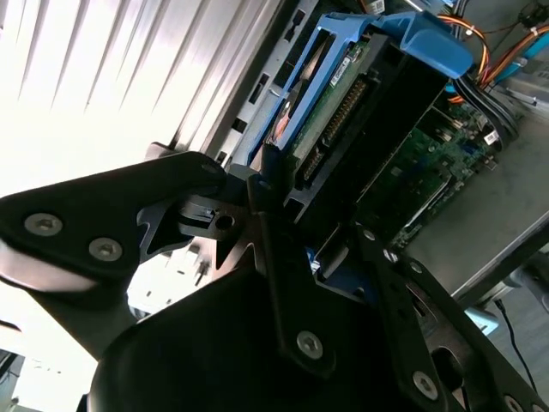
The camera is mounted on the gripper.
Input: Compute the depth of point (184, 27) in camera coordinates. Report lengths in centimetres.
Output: It's 40.7 centimetres away.
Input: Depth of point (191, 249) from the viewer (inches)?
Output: Approximately 22.1 inches.
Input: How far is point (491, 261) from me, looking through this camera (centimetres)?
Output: Approximately 37.9 centimetres.
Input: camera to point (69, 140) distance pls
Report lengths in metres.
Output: Roughly 0.479 metres from the viewpoint.
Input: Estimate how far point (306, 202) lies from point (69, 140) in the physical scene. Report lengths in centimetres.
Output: About 47.6 centimetres, straight-line.
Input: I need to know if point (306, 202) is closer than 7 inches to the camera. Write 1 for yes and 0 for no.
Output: 1
